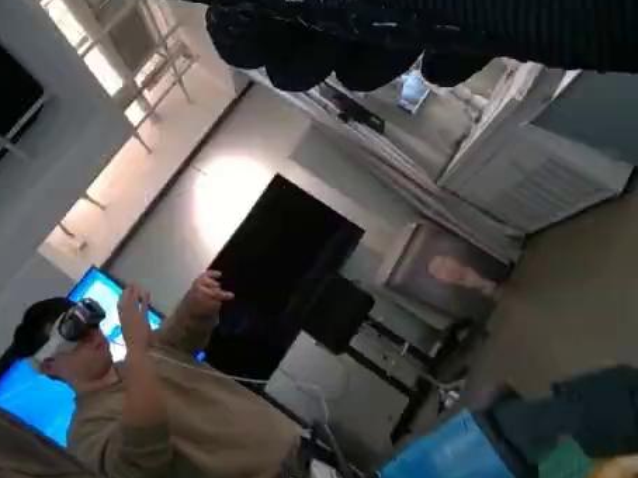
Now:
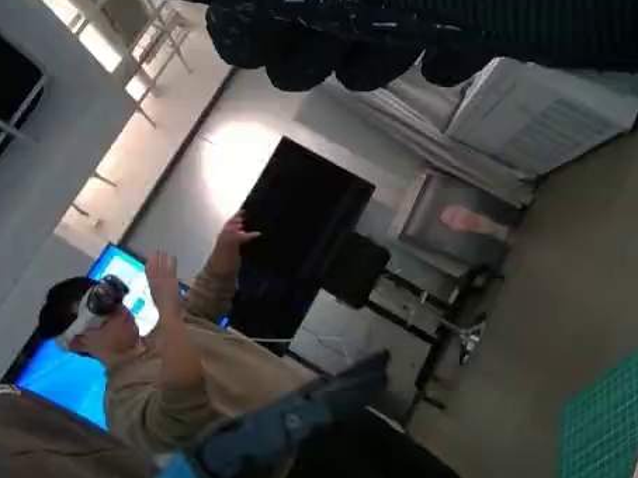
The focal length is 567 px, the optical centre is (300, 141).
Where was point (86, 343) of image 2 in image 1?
[55, 368]
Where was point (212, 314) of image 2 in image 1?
[188, 348]
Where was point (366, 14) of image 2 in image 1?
on the gripper
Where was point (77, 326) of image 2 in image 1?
[48, 350]
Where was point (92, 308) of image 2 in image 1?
[63, 333]
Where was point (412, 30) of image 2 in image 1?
on the gripper
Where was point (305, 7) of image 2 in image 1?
on the gripper
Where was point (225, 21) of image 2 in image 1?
on the gripper
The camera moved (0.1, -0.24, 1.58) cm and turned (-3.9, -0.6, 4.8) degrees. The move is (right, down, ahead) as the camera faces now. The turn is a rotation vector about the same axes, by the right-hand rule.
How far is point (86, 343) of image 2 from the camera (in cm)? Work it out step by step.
Match in image 1: (55, 368)
Lens distortion: small
With the camera's turn undone = (55, 368) rotated by (3.9, 0.6, -4.8) degrees = (86, 342)
Shift in y = 342 − 343 = -1 px, too small to triangulate
Depth by eye ≈ 117.4 cm
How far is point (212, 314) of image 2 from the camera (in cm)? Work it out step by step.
Match in image 1: (188, 348)
Lens distortion: small
With the camera's turn undone = (188, 348) rotated by (3.9, 0.6, -4.8) degrees = (212, 313)
Shift in y = 313 − 314 = -1 px, too small to triangulate
Depth by eye ≈ 132.1 cm
